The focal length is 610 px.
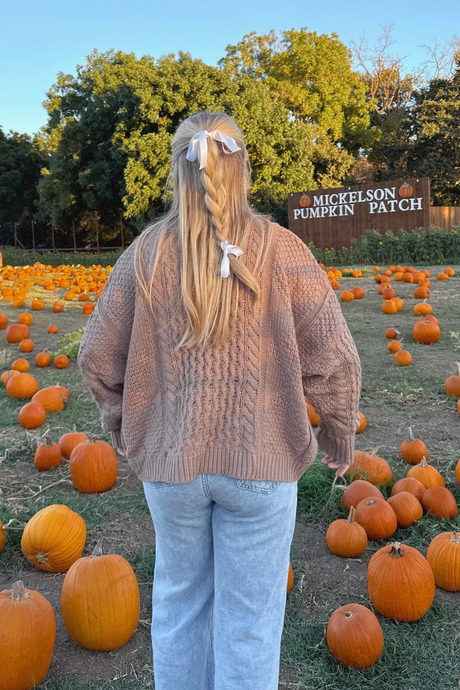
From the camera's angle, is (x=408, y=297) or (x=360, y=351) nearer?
(x=360, y=351)

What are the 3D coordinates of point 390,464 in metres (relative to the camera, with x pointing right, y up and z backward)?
(1.07, -0.80, -4.12)

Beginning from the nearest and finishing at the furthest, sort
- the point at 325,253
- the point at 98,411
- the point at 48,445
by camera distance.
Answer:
the point at 48,445 < the point at 98,411 < the point at 325,253

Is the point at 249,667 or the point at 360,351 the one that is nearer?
the point at 249,667

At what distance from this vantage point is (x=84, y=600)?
2574 mm

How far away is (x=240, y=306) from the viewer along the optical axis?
5.63ft

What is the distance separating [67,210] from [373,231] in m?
19.0

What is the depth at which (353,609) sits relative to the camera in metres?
2.55

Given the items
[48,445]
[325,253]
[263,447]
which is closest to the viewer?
[263,447]

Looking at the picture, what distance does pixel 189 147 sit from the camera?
1659 mm

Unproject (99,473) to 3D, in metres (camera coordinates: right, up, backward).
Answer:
(-0.84, -0.82, -3.92)

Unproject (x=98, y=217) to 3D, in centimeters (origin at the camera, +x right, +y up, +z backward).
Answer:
(-717, 695, -3304)

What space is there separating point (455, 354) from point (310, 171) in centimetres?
2345

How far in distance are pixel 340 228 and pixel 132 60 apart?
18278mm

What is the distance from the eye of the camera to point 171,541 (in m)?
1.78

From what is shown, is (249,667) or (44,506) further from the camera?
(44,506)

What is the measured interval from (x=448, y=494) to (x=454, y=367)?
2.89 metres

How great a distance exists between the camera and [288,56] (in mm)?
36428

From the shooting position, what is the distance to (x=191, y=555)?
1.78 metres

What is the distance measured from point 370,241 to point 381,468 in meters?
14.2

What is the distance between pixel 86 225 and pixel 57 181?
170 inches

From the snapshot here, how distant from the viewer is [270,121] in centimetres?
2644

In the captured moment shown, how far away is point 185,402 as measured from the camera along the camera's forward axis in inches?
68.3
